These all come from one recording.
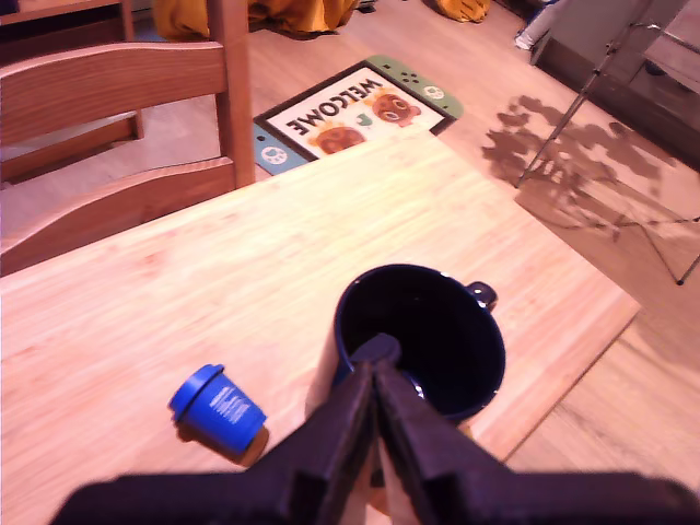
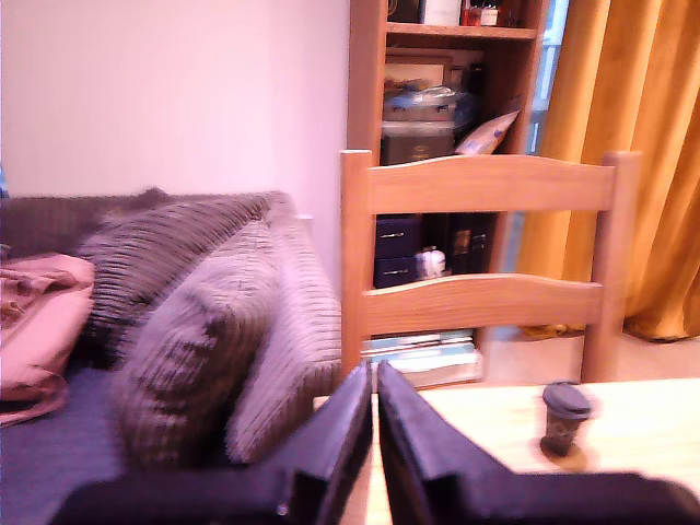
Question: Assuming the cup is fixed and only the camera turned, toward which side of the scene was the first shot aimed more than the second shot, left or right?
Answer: right

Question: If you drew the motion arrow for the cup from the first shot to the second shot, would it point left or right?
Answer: right

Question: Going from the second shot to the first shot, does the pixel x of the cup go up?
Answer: no

